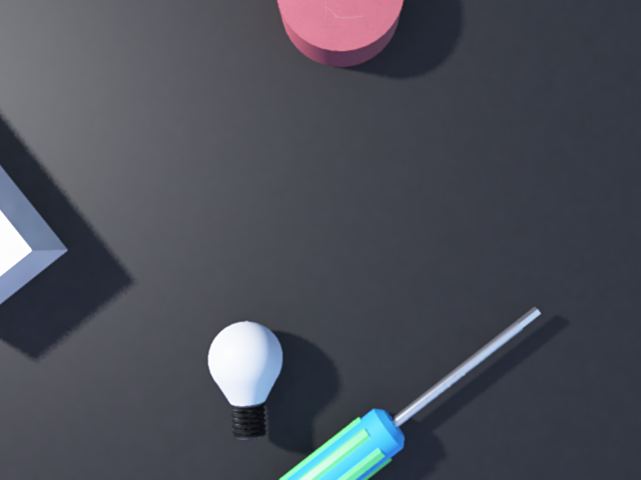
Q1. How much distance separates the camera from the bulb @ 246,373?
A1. 24.5cm.

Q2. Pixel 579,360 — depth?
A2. 27.0cm.

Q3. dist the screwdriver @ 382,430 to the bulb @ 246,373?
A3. 5.9cm.

